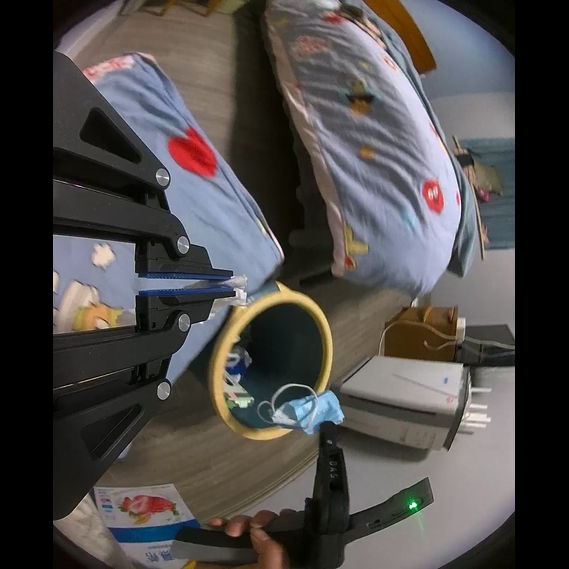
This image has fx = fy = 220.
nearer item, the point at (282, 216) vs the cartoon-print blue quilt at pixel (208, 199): The cartoon-print blue quilt at pixel (208, 199)
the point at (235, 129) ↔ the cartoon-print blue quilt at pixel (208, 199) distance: 484 mm
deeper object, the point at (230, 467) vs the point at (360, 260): The point at (230, 467)
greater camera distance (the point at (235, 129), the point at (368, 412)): The point at (368, 412)
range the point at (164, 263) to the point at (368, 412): 948 mm
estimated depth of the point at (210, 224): 288 mm
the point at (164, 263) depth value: 68 mm
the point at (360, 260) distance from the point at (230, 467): 733 mm
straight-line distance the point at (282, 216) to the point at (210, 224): 447 mm
